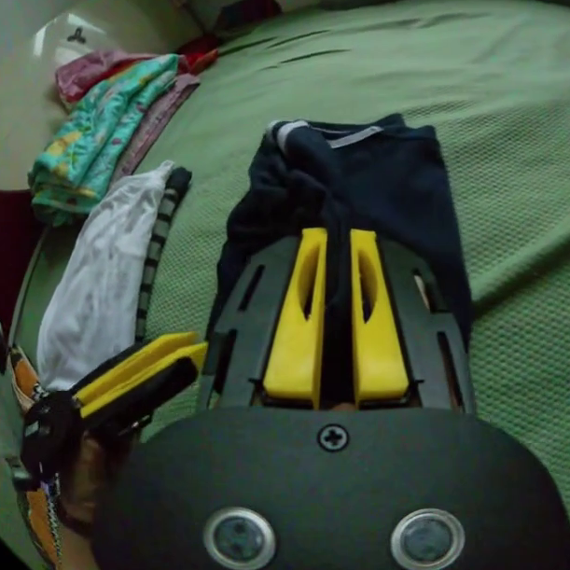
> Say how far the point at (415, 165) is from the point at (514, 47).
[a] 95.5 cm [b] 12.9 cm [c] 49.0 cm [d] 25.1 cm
c
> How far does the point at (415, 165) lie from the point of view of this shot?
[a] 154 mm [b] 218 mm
b
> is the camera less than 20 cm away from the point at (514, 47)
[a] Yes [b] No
b
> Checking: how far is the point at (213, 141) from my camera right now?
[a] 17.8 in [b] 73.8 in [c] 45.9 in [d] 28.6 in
a
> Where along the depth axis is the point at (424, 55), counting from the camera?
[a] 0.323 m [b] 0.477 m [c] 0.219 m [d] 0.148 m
a
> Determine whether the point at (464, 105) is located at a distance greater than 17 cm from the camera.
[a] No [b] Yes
b
